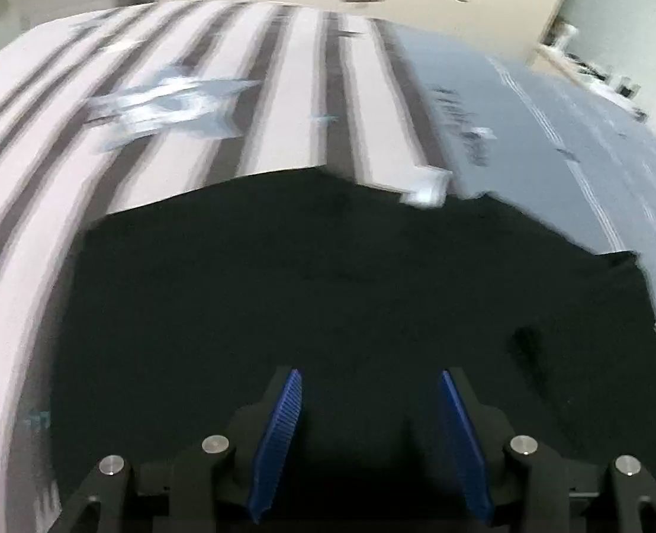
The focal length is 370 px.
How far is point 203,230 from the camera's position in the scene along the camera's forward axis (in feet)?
0.769

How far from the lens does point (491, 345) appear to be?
0.730 feet

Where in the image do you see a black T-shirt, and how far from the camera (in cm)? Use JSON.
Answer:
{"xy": [357, 293], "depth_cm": 22.9}

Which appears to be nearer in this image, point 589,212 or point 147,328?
point 147,328

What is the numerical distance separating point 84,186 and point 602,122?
0.956m

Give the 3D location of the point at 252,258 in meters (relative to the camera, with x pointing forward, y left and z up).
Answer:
(0.229, 0.048, 0.005)

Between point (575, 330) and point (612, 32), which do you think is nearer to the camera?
point (575, 330)

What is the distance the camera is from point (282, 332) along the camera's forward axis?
8.06 inches

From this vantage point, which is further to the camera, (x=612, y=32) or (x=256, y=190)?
(x=612, y=32)

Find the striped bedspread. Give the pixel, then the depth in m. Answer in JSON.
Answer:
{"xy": [275, 98], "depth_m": 0.376}

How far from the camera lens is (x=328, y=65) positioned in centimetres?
45.2

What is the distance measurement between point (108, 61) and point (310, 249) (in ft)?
1.506

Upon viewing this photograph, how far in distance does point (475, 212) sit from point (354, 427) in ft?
0.694

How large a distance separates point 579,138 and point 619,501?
0.661 m

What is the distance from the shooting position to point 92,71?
15.02 inches

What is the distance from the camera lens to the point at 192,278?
21.4cm

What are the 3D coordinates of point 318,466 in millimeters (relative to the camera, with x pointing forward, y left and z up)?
(163, 7, -100)

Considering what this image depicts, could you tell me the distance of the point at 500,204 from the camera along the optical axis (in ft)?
1.003

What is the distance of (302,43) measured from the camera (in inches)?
19.28
